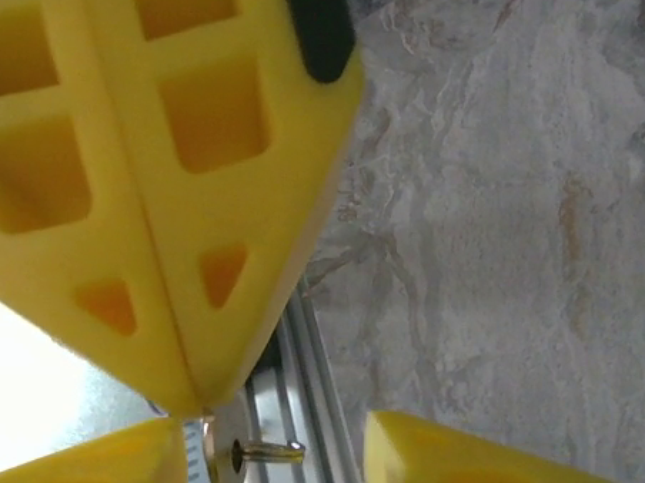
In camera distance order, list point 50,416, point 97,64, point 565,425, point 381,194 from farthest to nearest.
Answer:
point 50,416
point 381,194
point 565,425
point 97,64

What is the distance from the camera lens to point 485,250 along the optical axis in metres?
0.416

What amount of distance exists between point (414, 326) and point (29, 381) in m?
0.453

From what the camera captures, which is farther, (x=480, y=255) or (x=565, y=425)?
(x=480, y=255)

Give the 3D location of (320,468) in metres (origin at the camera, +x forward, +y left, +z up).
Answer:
(0.396, 0.002, -0.160)

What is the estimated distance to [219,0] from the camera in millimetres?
61

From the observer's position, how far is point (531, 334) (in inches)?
14.68

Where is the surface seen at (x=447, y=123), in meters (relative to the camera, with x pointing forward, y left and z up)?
(0.490, -0.107, 0.102)

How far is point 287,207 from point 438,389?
13.70 inches

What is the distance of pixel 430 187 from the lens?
46.7cm

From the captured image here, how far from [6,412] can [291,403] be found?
379 mm

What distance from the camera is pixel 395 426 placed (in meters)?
0.085

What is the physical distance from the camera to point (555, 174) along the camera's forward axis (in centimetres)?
41.9

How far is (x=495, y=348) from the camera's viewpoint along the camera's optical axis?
0.378m

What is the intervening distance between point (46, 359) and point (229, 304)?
0.641m

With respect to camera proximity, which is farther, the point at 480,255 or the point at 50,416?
the point at 50,416

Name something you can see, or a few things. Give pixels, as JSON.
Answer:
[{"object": "key", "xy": [240, 458]}]

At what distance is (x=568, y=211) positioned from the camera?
1.315 ft
